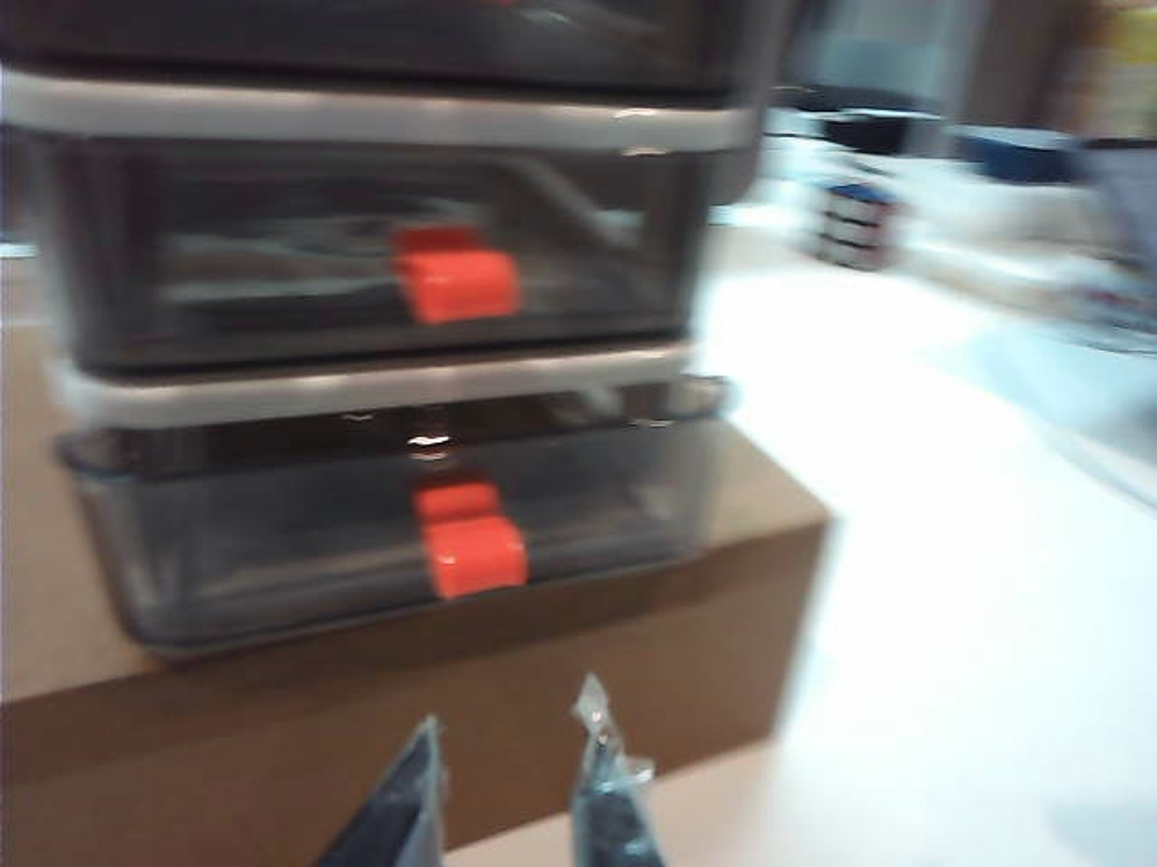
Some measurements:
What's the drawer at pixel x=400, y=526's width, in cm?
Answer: 4.6 cm
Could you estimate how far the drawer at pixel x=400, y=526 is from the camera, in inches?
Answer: 7.2 in
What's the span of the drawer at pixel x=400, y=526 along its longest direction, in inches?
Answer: 5.4 in
